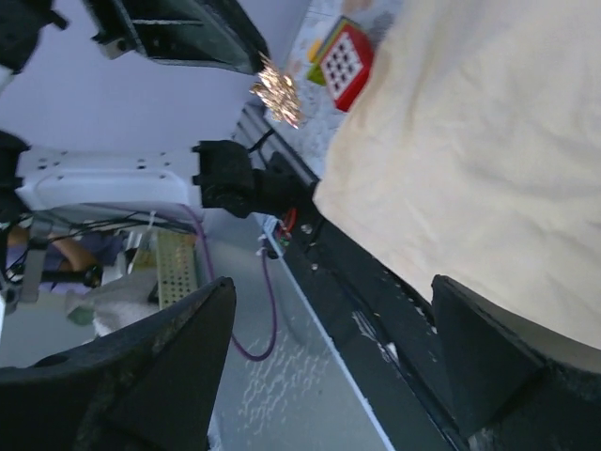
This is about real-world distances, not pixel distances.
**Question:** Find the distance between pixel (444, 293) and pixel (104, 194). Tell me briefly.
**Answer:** Best guess: 48 centimeters.

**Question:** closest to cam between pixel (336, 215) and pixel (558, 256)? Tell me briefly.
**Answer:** Pixel (558, 256), it seems.

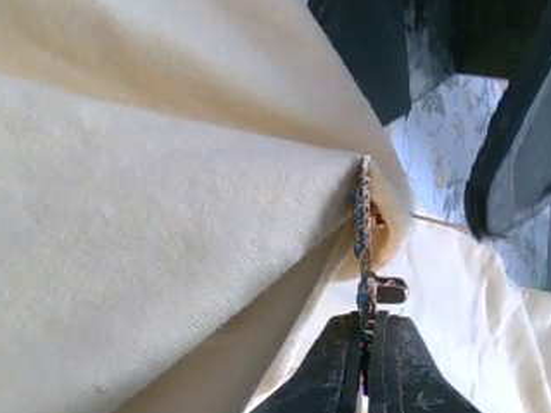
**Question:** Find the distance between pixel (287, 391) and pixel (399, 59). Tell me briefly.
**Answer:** Best guess: 11 centimeters.

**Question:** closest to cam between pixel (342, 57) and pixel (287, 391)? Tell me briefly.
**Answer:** Pixel (287, 391), it seems.

